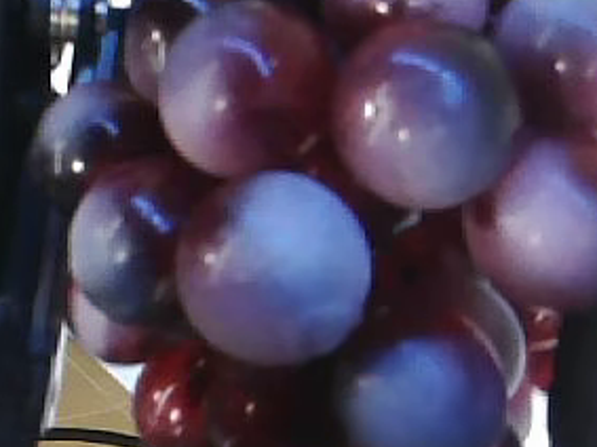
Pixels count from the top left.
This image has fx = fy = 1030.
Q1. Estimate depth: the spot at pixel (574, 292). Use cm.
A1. 10.9 centimeters.

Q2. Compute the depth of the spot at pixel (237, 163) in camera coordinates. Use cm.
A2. 10.8 centimeters.

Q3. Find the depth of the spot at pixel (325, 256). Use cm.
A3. 10.3 centimeters.

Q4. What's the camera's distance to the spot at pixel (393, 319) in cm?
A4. 11.2 centimeters.

